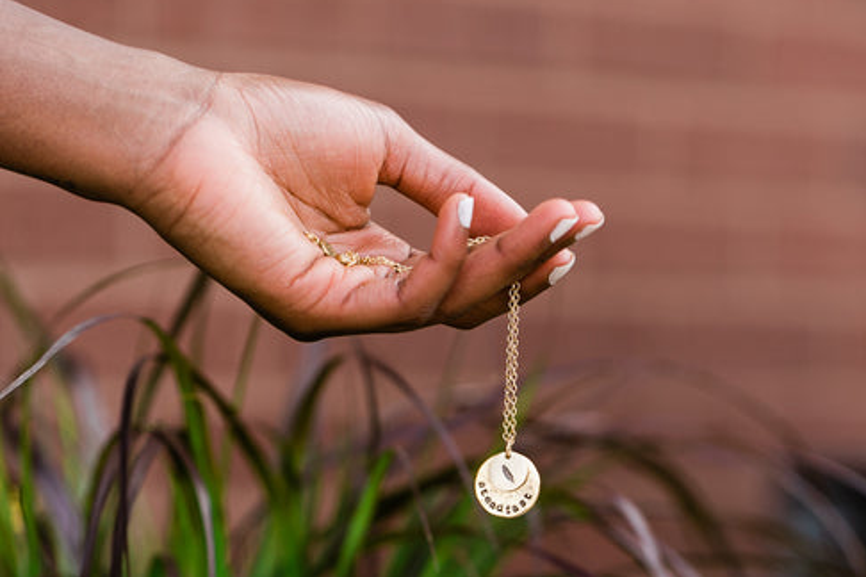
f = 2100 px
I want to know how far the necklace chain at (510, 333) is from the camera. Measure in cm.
61.5 cm from the camera.
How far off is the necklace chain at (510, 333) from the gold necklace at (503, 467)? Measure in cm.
Estimated: 4.0 cm.
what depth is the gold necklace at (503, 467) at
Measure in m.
About 0.624 m from the camera.
